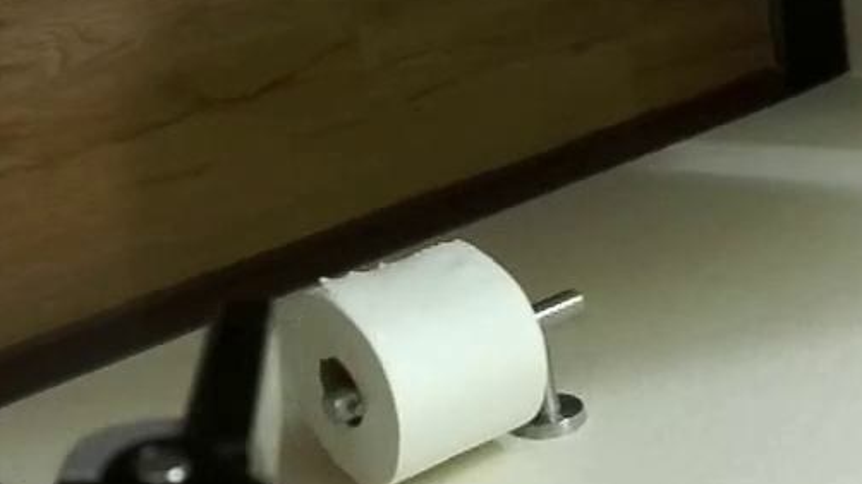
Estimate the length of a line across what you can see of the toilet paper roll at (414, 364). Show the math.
True size ≈ 11.2 cm
Edge pixels: (371, 270), (455, 455)
Apparent size = sqrt((455 - 371)^2 + (455 - 270)^2) = 203 px
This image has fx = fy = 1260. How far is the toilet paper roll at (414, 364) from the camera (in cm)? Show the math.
Depth = focal length * true size / apparent size = 1260 * 11.2 / 203 = 69.5 cm
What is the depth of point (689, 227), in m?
1.13
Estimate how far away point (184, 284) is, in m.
1.17
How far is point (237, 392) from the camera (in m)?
0.13
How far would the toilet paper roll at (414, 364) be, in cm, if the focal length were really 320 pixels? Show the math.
Depth = focal length * true size / apparent size = 320 * 11.2 / 203 = 17.7 cm
